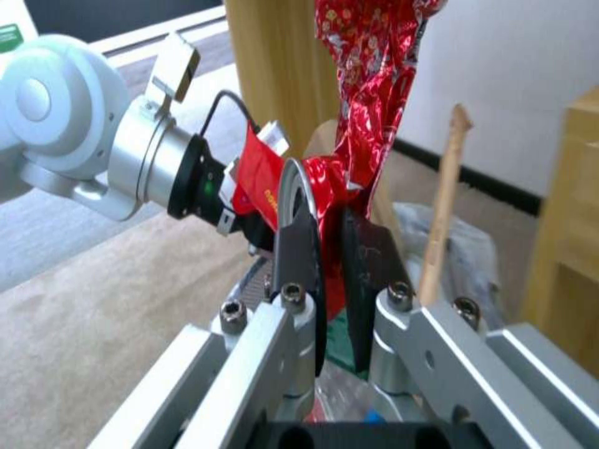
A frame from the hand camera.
For this image, is the camera closer to the spot at <536, 116> or not, when compared with the spot at <574, 47>? (yes/no)
No.
Find the depth of the spot at <542, 96>. (Unit: mm) A rough figure will do. Say it as you would aloud.
Eight hundred thirty-two millimetres.
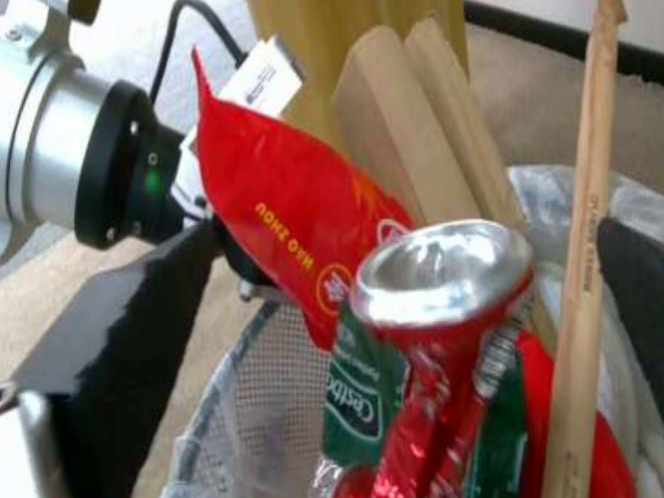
For this image, is the camera closer to the spot at <411, 137> or not, when compared with the red wrapper @ <288, 212>? (yes/no)
No.
Find the depth of the spot at <249, 378>. (Unit: mm) A rough figure will do. Say it as you would aloud.
Two hundred sixty-nine millimetres.
